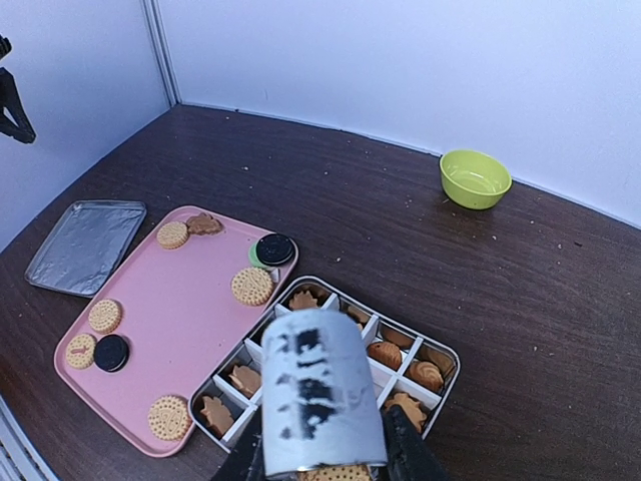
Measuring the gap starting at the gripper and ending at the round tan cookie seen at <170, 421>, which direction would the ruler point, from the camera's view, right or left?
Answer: Left
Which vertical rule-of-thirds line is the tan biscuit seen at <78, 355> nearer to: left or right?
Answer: Left
